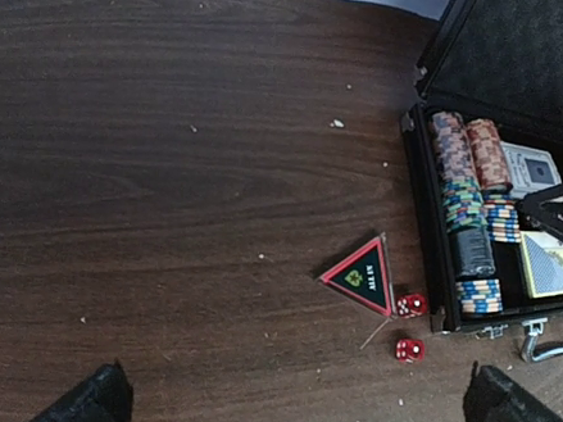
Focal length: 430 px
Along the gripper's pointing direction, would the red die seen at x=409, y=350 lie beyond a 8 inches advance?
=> no
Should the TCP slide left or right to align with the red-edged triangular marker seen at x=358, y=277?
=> right
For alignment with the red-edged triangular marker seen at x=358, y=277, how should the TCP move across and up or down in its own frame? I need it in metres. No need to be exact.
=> right: 0.04 metres, then down: 0.11 metres
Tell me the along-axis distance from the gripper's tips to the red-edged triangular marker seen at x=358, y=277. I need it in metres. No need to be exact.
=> 0.19 metres
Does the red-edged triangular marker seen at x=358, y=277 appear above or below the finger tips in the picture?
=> above
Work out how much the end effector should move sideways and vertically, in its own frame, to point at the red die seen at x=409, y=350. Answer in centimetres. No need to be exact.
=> right: 8 centimetres, then down: 15 centimetres
